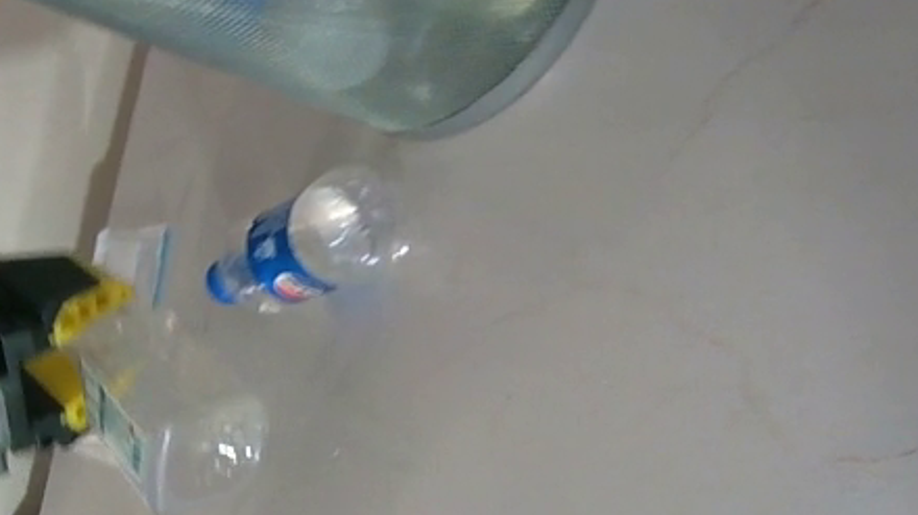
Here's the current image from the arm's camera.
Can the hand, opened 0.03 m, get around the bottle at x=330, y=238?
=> no
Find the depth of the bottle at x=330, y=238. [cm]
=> 42.8 cm
